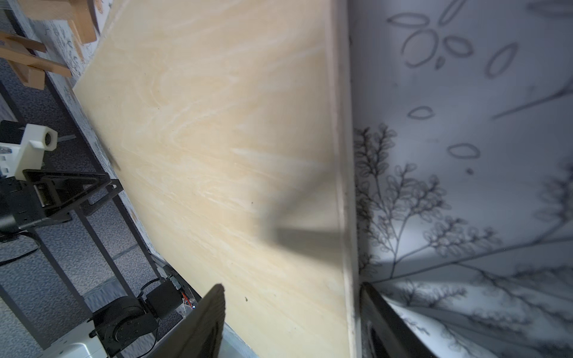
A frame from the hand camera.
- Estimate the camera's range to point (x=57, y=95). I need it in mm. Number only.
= 573
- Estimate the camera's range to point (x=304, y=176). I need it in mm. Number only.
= 81
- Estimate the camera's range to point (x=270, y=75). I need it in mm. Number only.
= 69
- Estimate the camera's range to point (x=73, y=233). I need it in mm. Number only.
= 572
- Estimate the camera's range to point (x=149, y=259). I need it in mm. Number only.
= 691
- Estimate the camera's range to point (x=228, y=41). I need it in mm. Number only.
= 74
